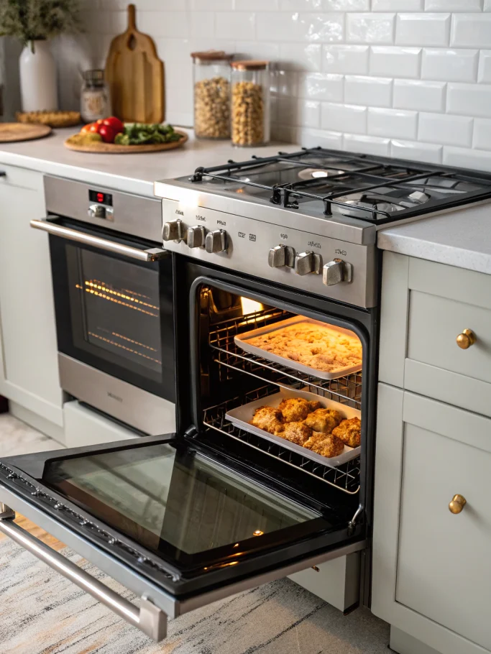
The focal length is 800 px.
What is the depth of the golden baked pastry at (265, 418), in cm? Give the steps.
Opposite edges: (250, 422), (282, 422)
Real span ≈ 8.1 cm
Span in pixels = 282 - 250 = 32 px
Depth = focal length * real span / span in pixels = 800 * 8.1 / 32 = 202.5 cm
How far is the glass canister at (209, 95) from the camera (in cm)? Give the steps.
Opposite edges: (211, 50), (211, 139)
Real span ≈ 31.5 cm
Span in pixels = 139 - 50 = 89 px
Depth = focal length * real span / span in pixels = 800 * 31.5 / 89 = 283.1 cm
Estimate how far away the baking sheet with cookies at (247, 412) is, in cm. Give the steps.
Opposite edges: (234, 408), (359, 455)
Real span ≈ 34.3 cm
Span in pixels = sqrt((359 - 234)^2 + (455 - 408)^2) = 134 px
Depth = focal length * real span / span in pixels = 800 * 34.3 / 134 = 204.8 cm
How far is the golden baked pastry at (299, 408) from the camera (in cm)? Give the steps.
Opposite edges: (278, 410), (321, 404)
Real span ≈ 11.1 cm
Span in pixels = sqrt((321 - 278)^2 + (410 - 404)^2) = 43 px
Depth = focal length * real span / span in pixels = 800 * 11.1 / 43 = 206.5 cm
